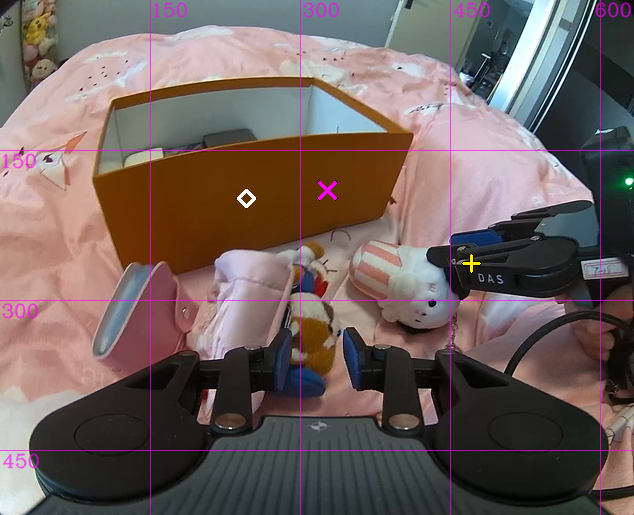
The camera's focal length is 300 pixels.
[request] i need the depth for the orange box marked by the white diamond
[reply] roughly 21.5 cm
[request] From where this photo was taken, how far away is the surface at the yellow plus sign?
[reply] roughly 18.5 cm
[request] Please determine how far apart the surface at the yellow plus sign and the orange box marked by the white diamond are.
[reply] roughly 17.4 cm
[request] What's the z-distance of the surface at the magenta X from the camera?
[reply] roughly 25.3 cm
